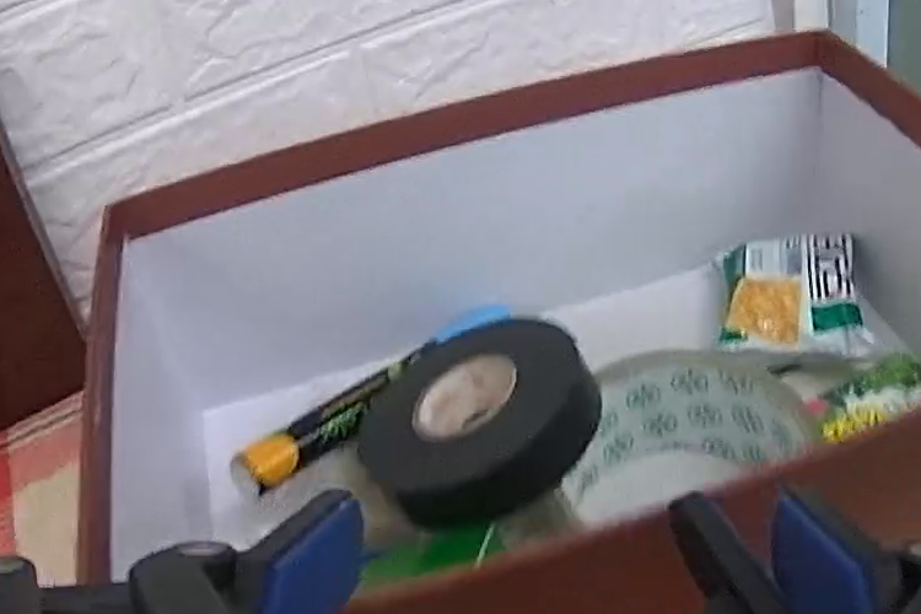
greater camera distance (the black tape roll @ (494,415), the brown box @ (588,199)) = brown box
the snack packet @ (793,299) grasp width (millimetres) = 52
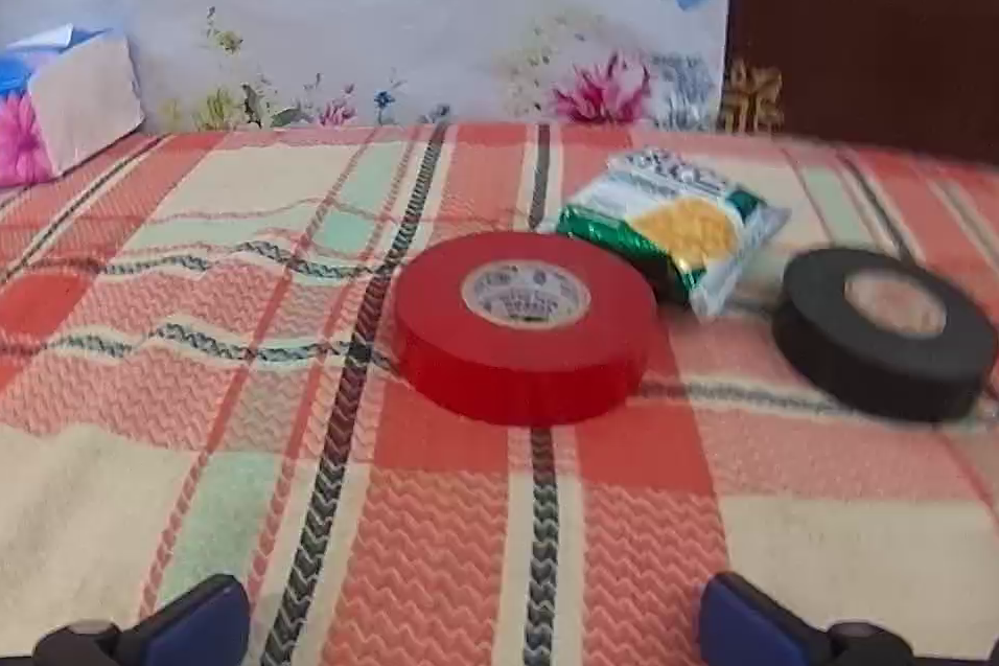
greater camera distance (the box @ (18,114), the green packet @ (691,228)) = box
